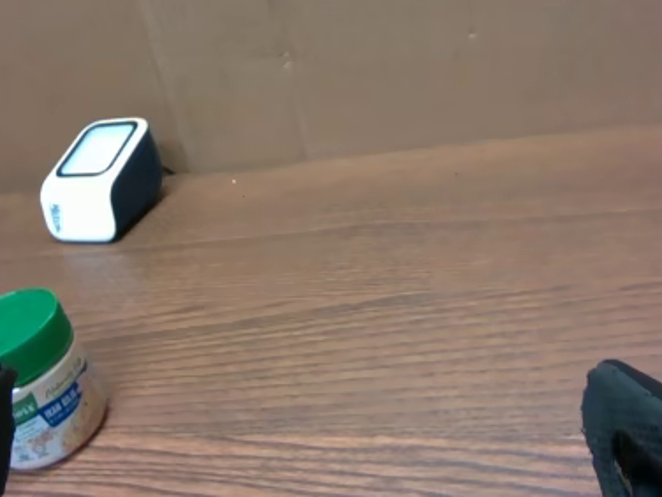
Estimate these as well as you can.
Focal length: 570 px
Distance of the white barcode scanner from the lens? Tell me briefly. Close to 55.2 cm.
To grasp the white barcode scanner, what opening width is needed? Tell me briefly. 11.6 cm, roughly.
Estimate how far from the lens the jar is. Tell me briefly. Approximately 31.3 cm.
